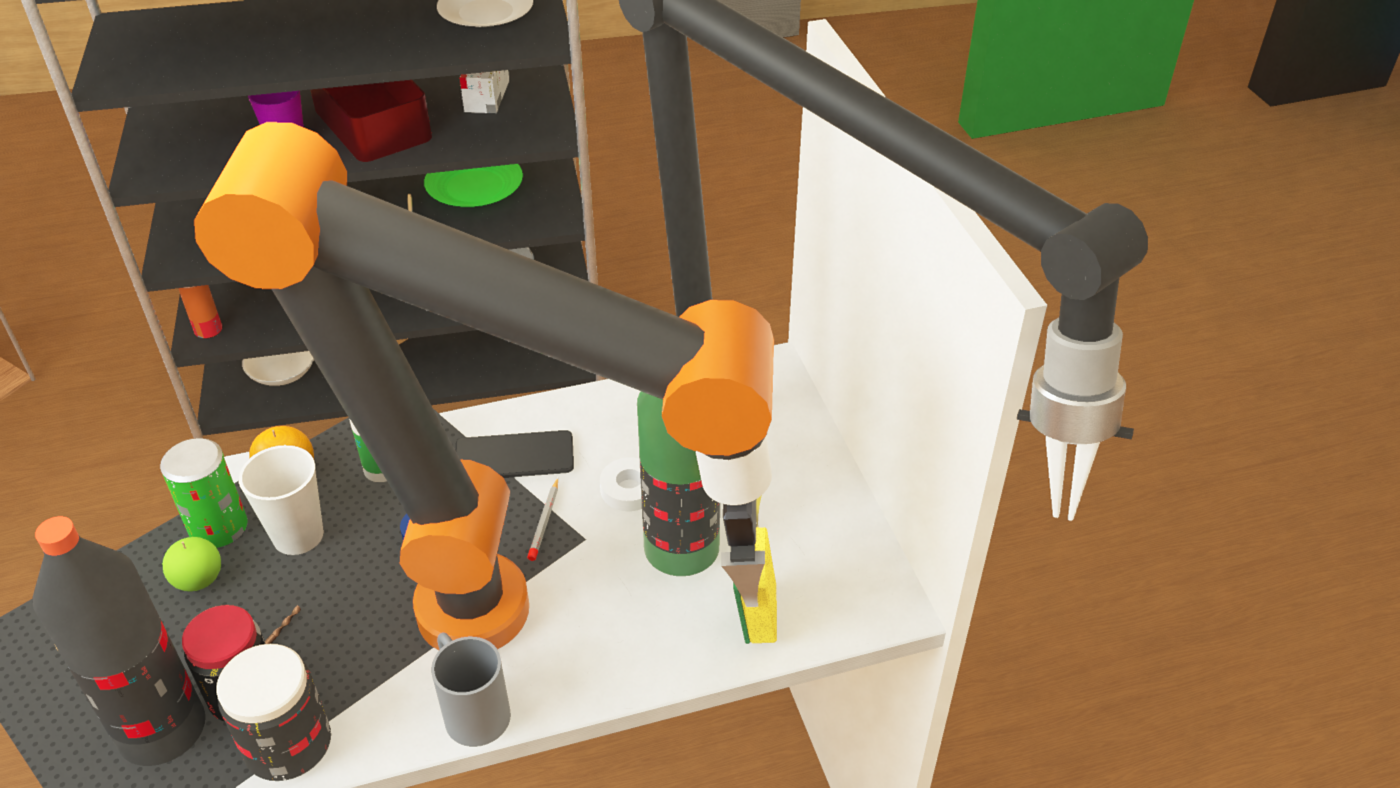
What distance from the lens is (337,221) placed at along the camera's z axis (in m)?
1.015

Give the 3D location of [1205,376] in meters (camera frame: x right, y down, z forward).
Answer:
(1.076, -0.037, 2.716)

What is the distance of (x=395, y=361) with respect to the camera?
1.140m

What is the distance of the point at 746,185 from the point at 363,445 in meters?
1.893

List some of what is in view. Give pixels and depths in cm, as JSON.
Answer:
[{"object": "bottle", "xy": [115, 646], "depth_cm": 114.7}, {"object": "jar", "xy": [273, 712], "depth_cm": 118.5}]

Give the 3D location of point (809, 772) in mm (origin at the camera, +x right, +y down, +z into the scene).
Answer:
(175, 607, 2044)

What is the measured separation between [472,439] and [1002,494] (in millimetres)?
1249

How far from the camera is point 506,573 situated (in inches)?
55.23

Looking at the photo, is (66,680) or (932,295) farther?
(66,680)

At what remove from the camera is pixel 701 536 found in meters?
1.406

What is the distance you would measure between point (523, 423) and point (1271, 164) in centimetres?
246.8

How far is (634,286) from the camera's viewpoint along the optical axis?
9.637 ft

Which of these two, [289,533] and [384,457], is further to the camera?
[289,533]

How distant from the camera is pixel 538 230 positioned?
243.6cm

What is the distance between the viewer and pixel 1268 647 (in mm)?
2217

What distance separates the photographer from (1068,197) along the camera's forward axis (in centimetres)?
319.0

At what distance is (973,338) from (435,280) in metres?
0.487

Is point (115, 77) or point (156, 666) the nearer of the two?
point (156, 666)
